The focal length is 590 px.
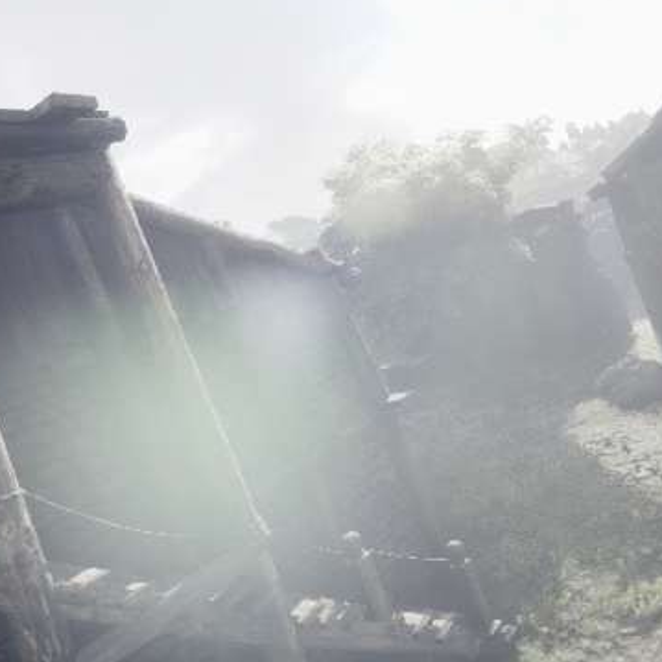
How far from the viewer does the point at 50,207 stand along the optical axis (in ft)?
29.0

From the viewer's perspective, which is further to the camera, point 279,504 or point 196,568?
point 279,504

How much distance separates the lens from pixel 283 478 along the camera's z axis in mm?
10452

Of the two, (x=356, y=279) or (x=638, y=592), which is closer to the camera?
(x=638, y=592)

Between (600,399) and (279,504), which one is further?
(600,399)

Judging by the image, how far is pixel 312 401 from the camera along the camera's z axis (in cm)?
1134

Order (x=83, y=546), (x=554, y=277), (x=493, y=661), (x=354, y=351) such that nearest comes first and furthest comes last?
(x=83, y=546) → (x=493, y=661) → (x=354, y=351) → (x=554, y=277)

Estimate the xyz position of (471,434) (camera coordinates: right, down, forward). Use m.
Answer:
(4.46, 3.15, 19.42)

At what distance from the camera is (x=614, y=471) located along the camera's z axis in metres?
13.7

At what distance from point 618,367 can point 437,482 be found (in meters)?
6.68

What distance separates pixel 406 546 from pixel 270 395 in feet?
14.1

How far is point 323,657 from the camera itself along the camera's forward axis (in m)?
10.3

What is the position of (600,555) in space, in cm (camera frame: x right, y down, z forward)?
(495, 403, 1152)

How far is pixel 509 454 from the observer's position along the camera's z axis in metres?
16.2

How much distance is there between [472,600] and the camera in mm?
9814

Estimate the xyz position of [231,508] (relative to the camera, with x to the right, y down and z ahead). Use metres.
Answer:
(-1.18, 2.04, 7.38)

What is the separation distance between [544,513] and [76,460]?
31.0ft

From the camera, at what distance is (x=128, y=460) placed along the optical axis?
894 centimetres

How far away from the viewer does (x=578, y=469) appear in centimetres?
1399

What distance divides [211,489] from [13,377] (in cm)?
316

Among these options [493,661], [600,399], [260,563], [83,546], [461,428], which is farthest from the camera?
[461,428]

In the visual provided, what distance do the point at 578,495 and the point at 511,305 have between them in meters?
16.9

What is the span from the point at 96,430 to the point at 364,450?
204 inches
